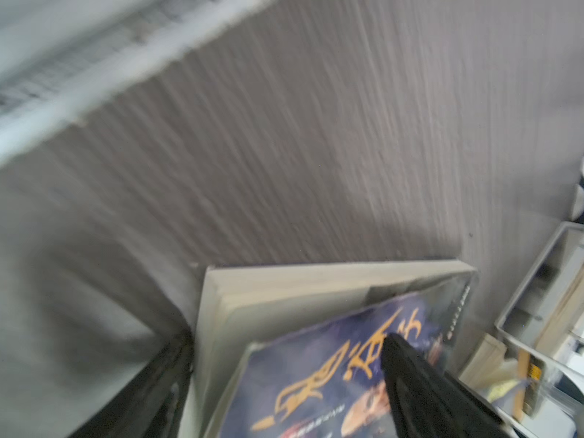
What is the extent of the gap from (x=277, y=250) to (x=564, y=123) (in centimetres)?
35.8

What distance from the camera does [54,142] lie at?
0.060 meters

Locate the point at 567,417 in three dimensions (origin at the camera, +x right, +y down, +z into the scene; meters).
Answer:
(0.800, 0.540, 0.760)

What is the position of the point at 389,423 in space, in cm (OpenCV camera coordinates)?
(7.0, 13.8, 18.5)

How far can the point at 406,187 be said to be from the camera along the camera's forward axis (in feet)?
0.478

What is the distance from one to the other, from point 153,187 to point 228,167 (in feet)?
0.081

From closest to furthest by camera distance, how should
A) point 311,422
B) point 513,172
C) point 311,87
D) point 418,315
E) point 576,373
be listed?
point 311,87 < point 311,422 < point 418,315 < point 513,172 < point 576,373

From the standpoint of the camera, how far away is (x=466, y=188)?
186 millimetres

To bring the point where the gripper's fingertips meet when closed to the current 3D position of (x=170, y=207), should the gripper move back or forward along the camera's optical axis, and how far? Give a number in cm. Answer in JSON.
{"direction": "back", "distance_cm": 1.7}

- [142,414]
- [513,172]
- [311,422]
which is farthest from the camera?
[513,172]

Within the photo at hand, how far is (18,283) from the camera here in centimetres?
6.3

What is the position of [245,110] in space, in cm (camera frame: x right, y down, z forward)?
(-1.6, -3.5, 8.3)

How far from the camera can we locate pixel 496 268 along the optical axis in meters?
0.277

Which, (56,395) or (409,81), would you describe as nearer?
(56,395)

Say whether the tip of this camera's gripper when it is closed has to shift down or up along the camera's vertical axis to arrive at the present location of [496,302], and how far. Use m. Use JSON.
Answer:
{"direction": "down", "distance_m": 0.048}

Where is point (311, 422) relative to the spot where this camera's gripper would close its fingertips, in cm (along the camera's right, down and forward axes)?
(1.3, 4.1, 2.1)

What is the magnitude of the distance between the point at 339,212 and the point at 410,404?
7.2 cm

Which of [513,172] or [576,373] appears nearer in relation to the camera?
[513,172]

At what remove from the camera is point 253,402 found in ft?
0.278

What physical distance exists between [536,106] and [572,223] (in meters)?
0.280

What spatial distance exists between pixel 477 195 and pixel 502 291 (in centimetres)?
19.1

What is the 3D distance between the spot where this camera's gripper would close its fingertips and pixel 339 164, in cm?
7.7

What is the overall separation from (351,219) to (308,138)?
4.8 cm

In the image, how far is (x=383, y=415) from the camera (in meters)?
0.173

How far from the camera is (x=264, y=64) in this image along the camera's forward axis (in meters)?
0.082

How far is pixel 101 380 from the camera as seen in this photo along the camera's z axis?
8.1 cm
